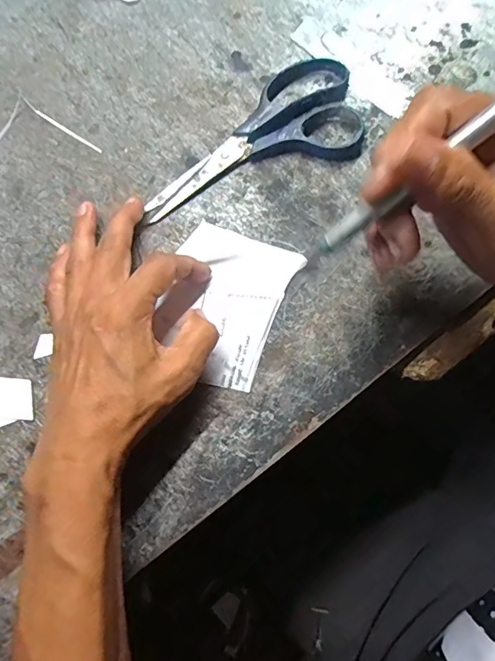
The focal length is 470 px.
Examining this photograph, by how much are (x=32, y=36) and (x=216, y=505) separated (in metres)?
0.373

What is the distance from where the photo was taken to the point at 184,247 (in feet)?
1.048

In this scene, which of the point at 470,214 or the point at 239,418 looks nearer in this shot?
the point at 470,214

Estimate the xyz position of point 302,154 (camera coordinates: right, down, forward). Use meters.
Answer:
(0.039, -0.125, 0.332)

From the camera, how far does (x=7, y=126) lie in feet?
1.123

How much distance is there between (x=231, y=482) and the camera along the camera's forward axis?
0.279 m

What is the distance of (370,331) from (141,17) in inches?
11.88

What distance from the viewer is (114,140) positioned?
338 mm

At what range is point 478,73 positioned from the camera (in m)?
0.342

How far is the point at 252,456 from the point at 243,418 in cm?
2.3

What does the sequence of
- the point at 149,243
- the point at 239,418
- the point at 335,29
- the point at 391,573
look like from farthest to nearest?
the point at 391,573 > the point at 335,29 > the point at 149,243 > the point at 239,418

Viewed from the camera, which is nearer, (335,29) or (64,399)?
(64,399)

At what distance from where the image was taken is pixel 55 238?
1.054 feet

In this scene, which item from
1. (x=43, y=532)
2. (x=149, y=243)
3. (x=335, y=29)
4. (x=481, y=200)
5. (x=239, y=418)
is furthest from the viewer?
(x=335, y=29)

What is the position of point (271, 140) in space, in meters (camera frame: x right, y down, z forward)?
(0.017, -0.133, 0.327)

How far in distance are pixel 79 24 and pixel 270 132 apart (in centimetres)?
18.2

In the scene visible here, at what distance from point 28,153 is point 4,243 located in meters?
0.071

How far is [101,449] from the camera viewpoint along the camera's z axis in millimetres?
236

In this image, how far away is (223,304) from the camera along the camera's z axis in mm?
308

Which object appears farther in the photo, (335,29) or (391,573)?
(391,573)

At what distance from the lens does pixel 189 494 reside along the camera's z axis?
0.279m

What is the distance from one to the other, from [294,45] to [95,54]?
0.153m

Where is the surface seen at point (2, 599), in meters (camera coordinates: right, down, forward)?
(-0.140, 0.153, 0.265)
